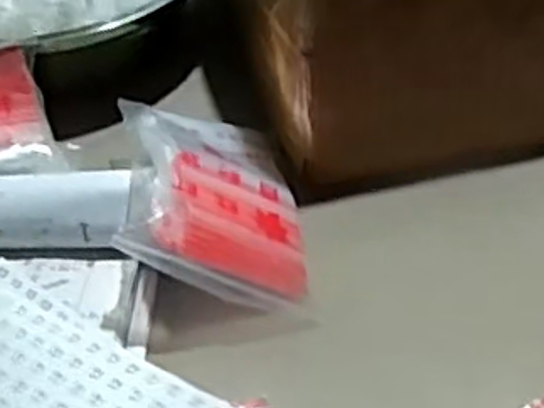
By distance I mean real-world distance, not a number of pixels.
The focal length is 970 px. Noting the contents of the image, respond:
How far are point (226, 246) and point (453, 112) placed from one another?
0.159 m

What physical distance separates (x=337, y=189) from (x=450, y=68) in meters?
0.090

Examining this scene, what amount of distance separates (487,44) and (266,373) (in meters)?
0.216

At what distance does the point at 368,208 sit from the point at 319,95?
0.070 metres

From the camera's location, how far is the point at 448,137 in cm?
54.7

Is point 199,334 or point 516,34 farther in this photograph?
point 516,34

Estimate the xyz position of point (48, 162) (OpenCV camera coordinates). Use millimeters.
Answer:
(-122, -22, 517)

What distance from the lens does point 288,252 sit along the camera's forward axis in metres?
0.484

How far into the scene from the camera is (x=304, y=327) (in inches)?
18.41

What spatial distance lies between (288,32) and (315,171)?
8.0 centimetres

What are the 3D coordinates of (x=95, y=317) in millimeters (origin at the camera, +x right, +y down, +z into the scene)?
(-85, 54, 463)

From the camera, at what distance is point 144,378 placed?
17.12 inches

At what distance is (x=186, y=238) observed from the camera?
0.454 meters

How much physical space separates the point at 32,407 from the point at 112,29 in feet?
0.956

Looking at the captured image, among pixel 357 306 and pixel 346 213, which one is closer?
pixel 357 306

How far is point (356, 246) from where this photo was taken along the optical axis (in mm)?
517

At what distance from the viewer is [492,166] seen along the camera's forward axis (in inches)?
22.33

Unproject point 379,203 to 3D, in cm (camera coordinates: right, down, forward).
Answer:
(5.9, -0.1, 54.8)

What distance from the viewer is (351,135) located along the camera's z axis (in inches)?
21.02

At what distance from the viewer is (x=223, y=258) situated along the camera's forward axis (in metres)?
0.459
